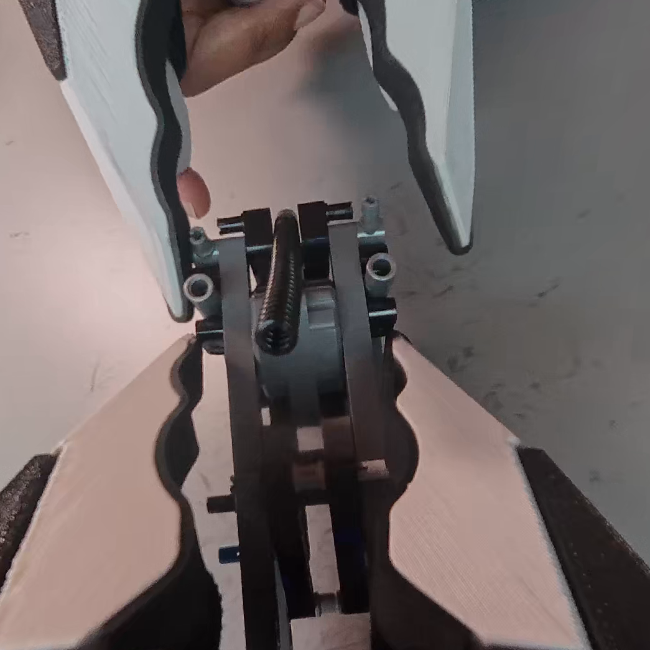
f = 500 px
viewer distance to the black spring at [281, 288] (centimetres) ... 12.5
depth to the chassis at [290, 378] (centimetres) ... 13.5
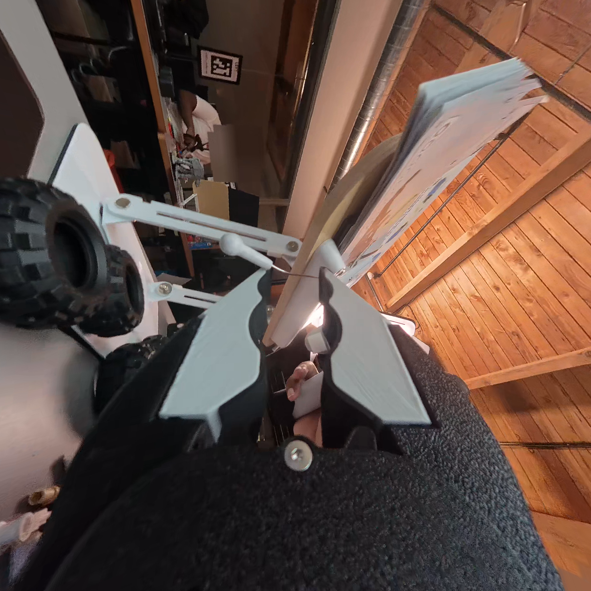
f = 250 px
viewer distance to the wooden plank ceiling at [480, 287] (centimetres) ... 261.7
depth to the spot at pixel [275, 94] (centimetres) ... 323.0
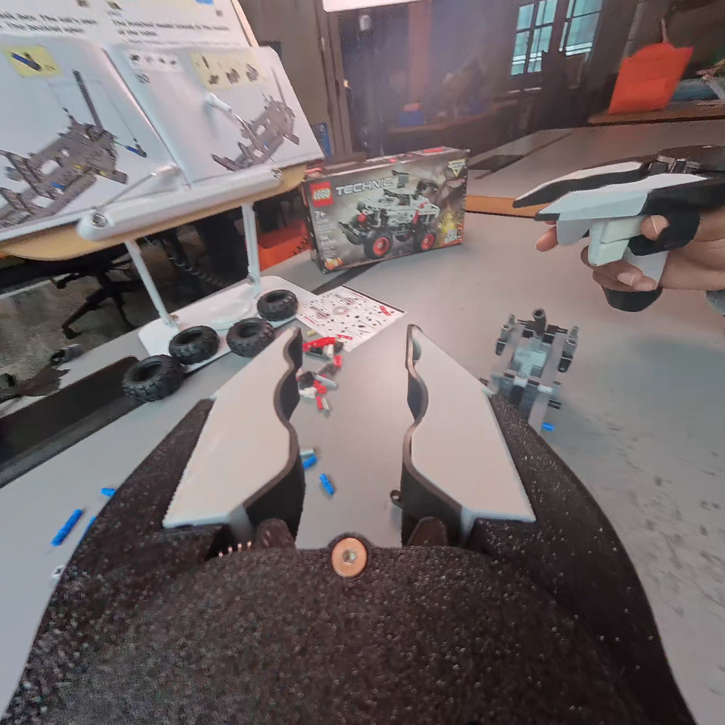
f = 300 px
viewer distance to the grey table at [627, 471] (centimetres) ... 21.4
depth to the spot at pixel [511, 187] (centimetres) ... 68.7
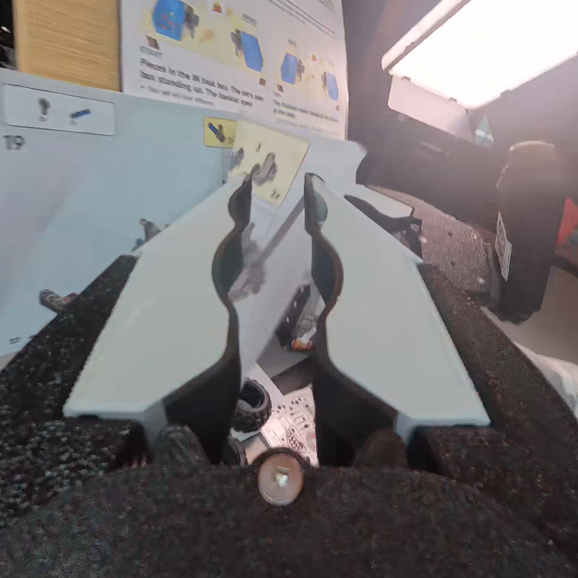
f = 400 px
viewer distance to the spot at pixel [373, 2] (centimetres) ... 232.4
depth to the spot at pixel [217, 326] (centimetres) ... 8.0
